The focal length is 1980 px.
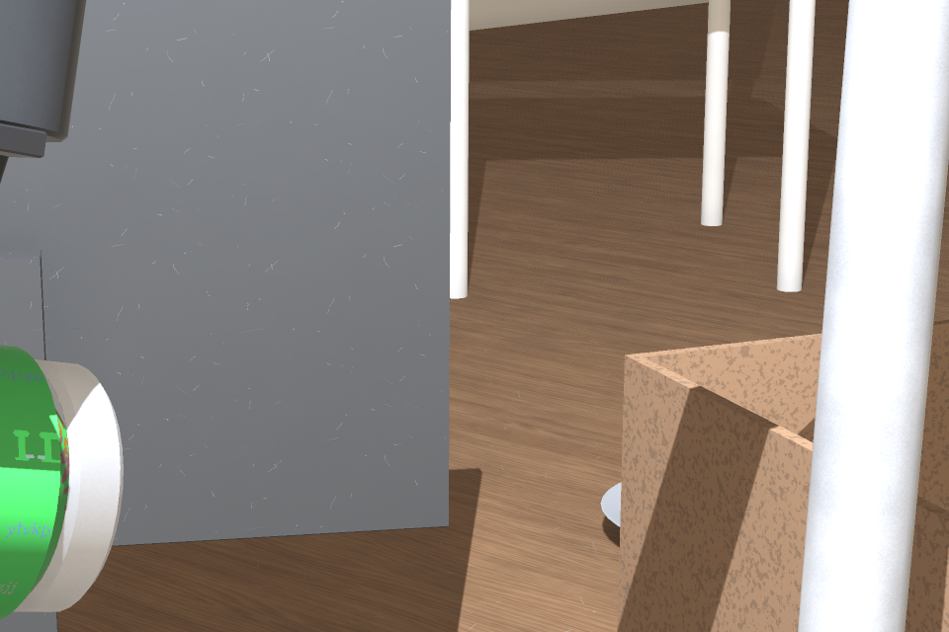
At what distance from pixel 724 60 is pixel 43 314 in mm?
1593

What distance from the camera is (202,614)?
4.273ft

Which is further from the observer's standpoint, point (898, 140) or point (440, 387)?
point (440, 387)

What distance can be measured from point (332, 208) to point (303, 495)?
0.168 meters

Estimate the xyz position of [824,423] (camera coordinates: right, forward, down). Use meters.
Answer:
(0.134, 0.760, 0.041)

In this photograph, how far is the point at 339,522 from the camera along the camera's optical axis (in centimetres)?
114.7

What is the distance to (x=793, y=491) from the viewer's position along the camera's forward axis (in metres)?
0.951

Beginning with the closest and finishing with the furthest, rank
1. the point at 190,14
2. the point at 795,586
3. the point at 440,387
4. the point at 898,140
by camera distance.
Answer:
the point at 898,140 < the point at 795,586 < the point at 190,14 < the point at 440,387

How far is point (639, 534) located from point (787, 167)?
1157mm

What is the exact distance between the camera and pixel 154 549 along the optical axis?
1419 mm

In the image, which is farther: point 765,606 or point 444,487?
point 444,487

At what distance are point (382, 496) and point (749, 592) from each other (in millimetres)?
246

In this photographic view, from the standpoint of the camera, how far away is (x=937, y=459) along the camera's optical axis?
119.7 cm

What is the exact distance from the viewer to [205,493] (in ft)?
3.699

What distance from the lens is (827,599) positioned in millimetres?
767

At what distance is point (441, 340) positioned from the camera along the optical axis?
3.715ft

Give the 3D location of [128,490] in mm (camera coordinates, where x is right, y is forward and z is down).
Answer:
(-196, 1118, 99)

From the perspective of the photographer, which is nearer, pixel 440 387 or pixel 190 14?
pixel 190 14

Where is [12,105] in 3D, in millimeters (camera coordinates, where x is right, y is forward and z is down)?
(-104, 444, -47)

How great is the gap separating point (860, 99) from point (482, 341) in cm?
128.3

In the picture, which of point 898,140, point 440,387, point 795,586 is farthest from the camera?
point 440,387

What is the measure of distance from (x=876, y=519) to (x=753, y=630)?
10.05 inches

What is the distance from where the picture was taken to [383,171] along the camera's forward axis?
110.3 cm
